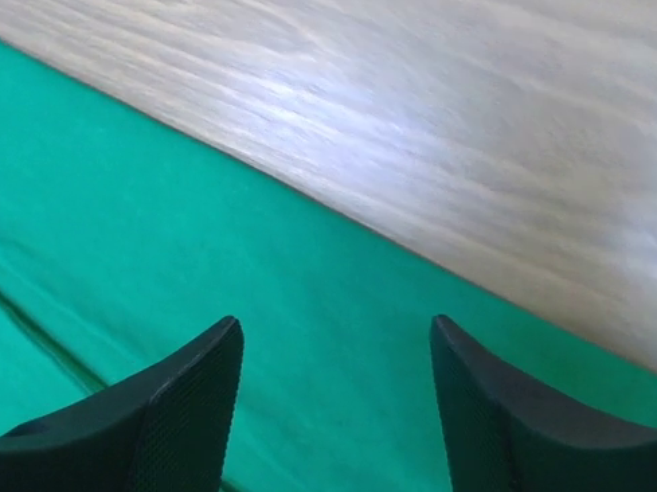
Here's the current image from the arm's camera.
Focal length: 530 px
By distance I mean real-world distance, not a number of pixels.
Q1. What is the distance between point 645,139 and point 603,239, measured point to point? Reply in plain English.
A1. Just about 3.4 cm.

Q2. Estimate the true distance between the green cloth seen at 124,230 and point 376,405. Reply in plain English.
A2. 14.4 cm

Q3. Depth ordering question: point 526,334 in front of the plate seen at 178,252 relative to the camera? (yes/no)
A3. I don't see the plate anywhere in the frame.

